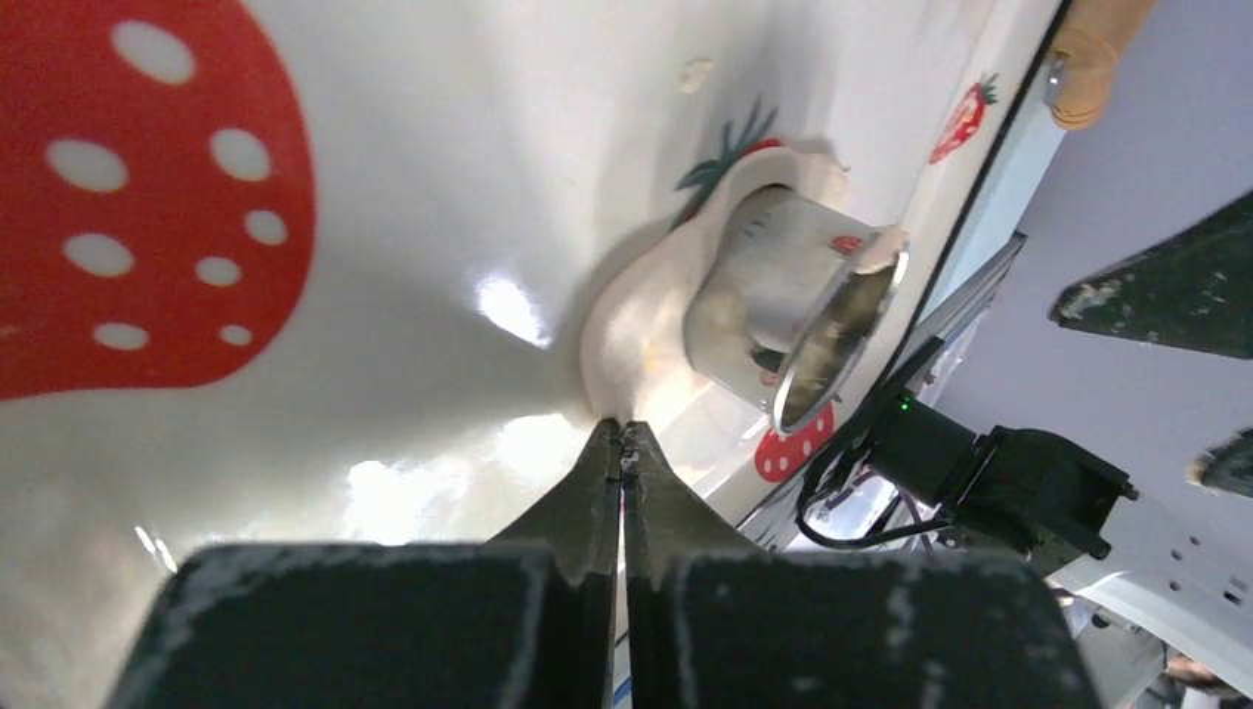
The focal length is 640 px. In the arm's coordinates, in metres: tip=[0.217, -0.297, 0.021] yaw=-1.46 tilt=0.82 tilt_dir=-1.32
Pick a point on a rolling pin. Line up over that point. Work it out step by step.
Rolling pin: pixel (1094, 43)
Spot straight below the gripper: (586, 408)
Gap right in the picture ≈ 0.266 m
Gap up in the picture ≈ 0.028 m
Picture right, in the arm's axes = (cos(yaw), sin(yaw)) = (cos(-1.46), sin(-1.46)) = (0.111, -0.994)
Picture up, in the arm's axes = (-sin(yaw), cos(yaw)) = (0.994, 0.111)
Move = gap right × picture right + gap up × picture up = 0.266 × (0.111, -0.994) + 0.028 × (0.994, 0.111) = (0.057, -0.261) m
New position = tip + move = (0.217, -0.297) + (0.057, -0.261) = (0.274, -0.558) m
Length of the move = √(0.057² + (-0.261)²) = 0.267 m
Lined up to begin with (within 0.02 m)? 0.267 ≥ 0.02, so no
